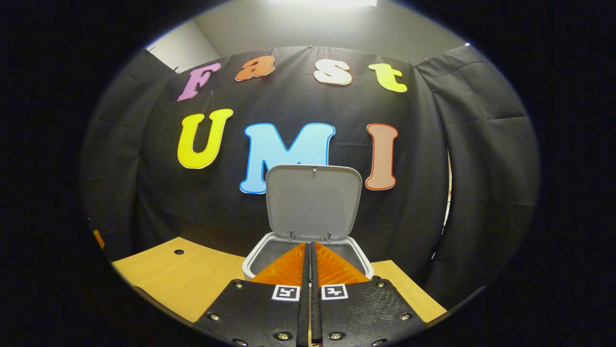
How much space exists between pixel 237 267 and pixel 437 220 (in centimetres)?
91.7

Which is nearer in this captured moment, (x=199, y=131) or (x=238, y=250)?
(x=199, y=131)

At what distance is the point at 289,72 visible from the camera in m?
0.553

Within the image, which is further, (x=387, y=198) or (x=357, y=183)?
(x=387, y=198)

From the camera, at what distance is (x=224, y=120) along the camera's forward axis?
0.520m

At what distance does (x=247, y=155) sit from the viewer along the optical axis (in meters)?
0.532

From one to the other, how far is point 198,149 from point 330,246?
638 mm

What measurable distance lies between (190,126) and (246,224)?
567 mm

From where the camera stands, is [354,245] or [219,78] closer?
[354,245]

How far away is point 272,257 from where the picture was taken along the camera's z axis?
0.316 metres

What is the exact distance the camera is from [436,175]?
515mm

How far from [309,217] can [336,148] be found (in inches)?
12.48

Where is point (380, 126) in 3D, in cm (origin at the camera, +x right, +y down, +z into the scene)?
(29.1, -23.8, 54.3)

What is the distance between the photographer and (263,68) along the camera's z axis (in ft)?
1.809

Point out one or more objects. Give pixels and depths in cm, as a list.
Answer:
- bin (255, 260): 22.2 cm

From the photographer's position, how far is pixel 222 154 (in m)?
0.530

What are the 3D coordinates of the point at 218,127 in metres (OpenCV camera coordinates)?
(-0.375, -0.238, 0.516)

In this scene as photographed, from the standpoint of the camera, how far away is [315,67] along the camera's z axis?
21.97 inches
